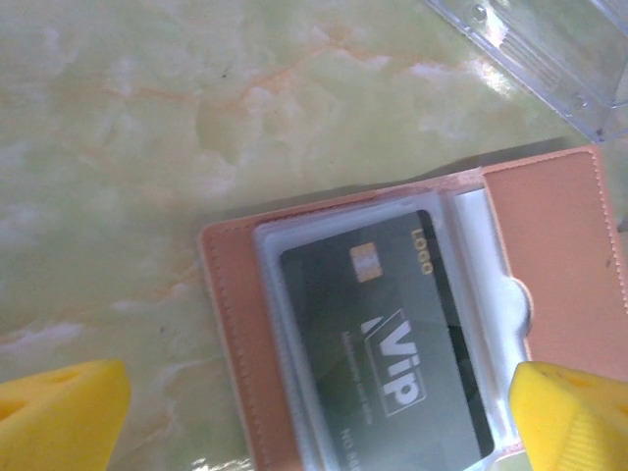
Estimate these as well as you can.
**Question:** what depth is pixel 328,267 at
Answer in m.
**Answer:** ~0.118 m

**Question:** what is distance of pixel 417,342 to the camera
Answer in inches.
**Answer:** ~4.9 in

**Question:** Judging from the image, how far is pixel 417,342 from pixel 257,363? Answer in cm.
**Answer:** ~5.1 cm

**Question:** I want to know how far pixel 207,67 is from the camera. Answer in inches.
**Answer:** ~4.8 in

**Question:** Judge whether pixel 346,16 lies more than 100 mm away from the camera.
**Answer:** yes

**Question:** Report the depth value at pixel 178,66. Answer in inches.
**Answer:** ~4.7 in

